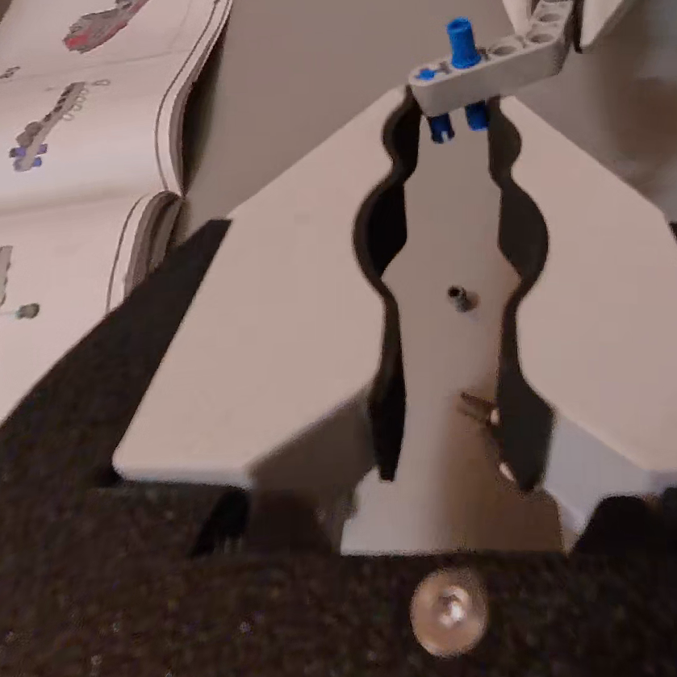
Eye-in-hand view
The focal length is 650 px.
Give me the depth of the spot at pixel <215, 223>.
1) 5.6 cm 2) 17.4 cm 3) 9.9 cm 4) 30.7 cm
3

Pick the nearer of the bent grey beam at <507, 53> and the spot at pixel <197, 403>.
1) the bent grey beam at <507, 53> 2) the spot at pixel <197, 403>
2

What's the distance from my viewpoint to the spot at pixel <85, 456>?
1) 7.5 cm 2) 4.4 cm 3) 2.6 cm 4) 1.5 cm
1

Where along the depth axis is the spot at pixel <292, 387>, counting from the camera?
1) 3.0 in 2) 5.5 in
1

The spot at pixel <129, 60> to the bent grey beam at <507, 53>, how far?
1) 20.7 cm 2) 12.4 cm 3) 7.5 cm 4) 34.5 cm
1

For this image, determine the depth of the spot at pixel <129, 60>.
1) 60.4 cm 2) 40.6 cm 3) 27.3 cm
3

